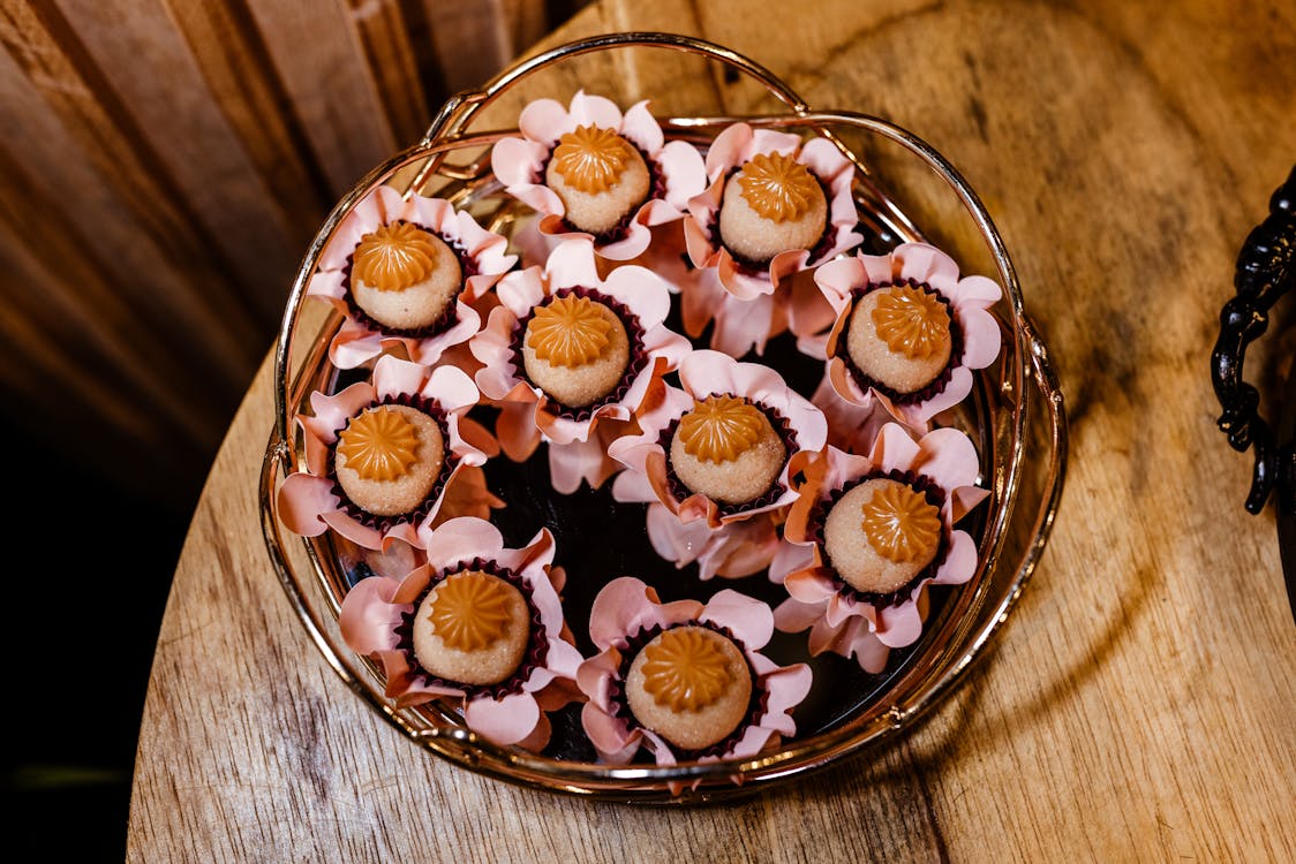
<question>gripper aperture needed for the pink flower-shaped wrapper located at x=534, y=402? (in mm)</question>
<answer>74 mm</answer>
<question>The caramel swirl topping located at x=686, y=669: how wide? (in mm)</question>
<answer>24 mm</answer>
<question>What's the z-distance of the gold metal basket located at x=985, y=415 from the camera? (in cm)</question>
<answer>40.0 cm</answer>
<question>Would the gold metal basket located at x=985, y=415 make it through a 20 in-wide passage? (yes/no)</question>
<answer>yes</answer>
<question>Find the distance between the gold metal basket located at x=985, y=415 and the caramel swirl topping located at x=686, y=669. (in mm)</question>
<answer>123 mm</answer>
